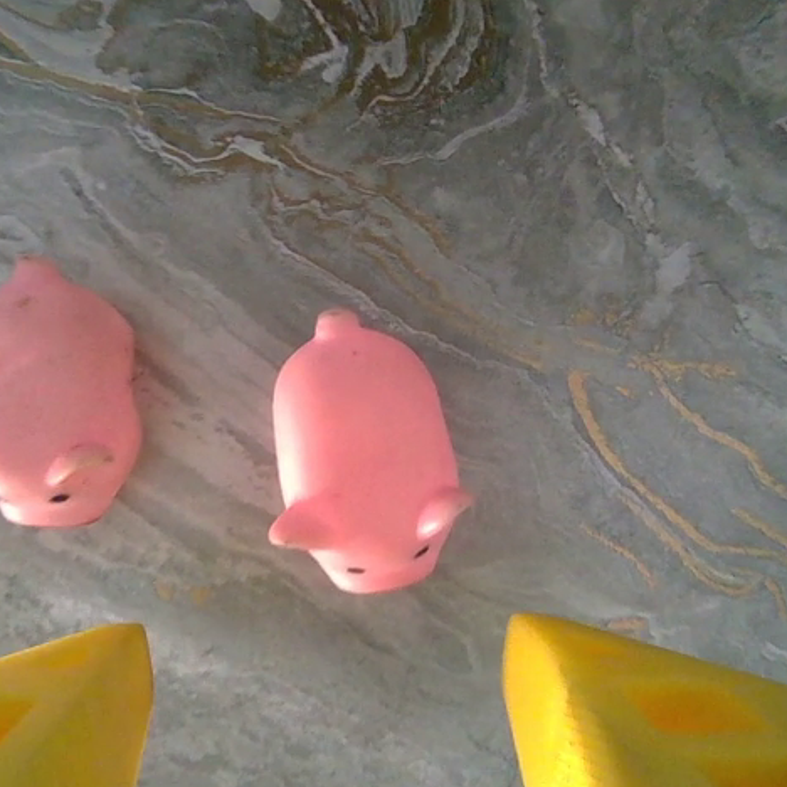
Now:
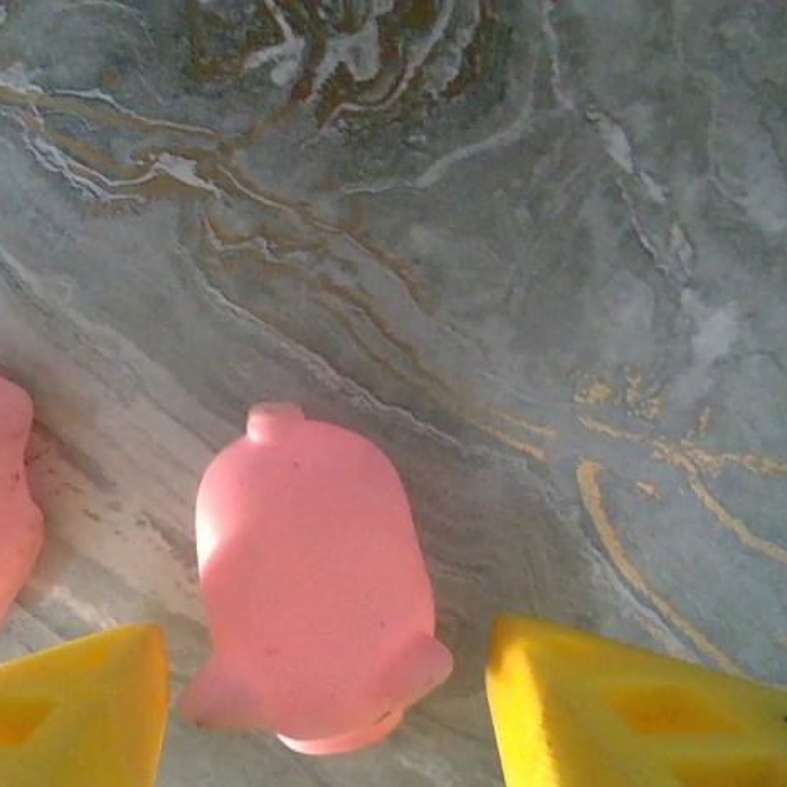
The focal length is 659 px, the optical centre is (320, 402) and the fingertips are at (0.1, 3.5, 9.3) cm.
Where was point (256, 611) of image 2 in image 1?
[325, 465]
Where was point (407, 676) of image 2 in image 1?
[440, 516]
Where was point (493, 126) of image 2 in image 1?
[496, 112]
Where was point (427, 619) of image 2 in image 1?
[454, 478]
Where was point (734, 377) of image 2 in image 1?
[689, 302]
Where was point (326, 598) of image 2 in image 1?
[378, 454]
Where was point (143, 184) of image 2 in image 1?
[222, 160]
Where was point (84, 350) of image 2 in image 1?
[174, 292]
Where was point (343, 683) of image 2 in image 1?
[390, 522]
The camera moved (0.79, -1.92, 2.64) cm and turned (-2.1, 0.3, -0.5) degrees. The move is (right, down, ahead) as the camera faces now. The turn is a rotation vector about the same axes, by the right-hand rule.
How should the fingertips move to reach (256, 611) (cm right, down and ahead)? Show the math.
In image 1: (325, 465)
Lens distortion: small
With the camera's turn undone = (325, 465) rotated by (2.1, -0.3, 0.5) degrees = (321, 441)
Parallax in y = 441 - 611 = -170 px
Pixels from centre = 441 - 402 = 39 px
Depth = (focal length × move down - pixels from centre × move ahead) / parallax = (659 × (-1.92) - 39 × 2.64) / (-170) = (-1265.28 - 102.96) / (-170) = -1368.24 / (-170) = 8.0 cm
Right of the camera = (x - centre x) × depth / focal length = (256 - 320) × 8.0 / 659 = -0.8 cm
Down from the camera = (y - centre y) × depth / focal length = (611 - 402) × 8.0 / 659 = 2.5 cm
From the fingertips = (right, down, depth) - fingertips = (-0.8, 2.5, 8.0) - (0.1, 3.5, 9.3) = (-0.9, -1.0, -1.3) cm
Between the fingers? maybe
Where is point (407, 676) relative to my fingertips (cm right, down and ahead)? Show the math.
In image 1: (440, 516)
Lens distortion: small
With the camera's turn undone = (440, 516) rotated by (2.1, -0.3, 0.5) degrees = (435, 492)
Parallax in y = 492 - 676 = -184 px
Pixels from centre = 492 - 402 = 90 px
Depth = (focal length × move down - pixels from centre × move ahead) / parallax = (659 × (-1.92) - 90 × 2.64) / (-184) = (-1265.28 - 237.6) / (-184) = -1502.88 / (-184) = 8.2 cm
Right of the camera = (x - centre x) × depth / focal length = (407 - 320) × 8.2 / 659 = 1.1 cm
Down from the camera = (y - centre y) × depth / focal length = (676 - 402) × 8.2 / 659 = 3.4 cm
From the fingertips = (right, down, depth) - fingertips = (1.1, 3.4, 8.2) - (0.1, 3.5, 9.3) = (1.0, -0.1, -1.1) cm
Between the fingers? yes
